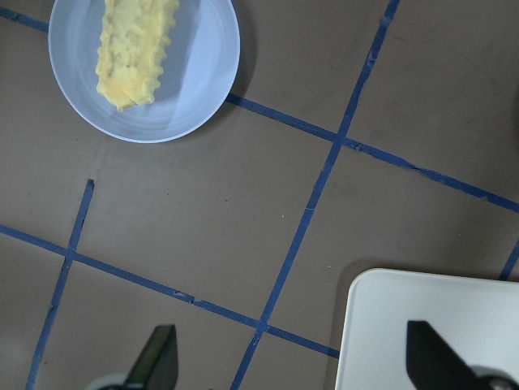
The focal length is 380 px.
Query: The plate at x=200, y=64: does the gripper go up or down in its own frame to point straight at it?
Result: up
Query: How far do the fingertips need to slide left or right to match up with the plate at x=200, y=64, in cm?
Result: 7.8 cm left
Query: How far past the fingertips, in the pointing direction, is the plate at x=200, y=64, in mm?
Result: 267 mm
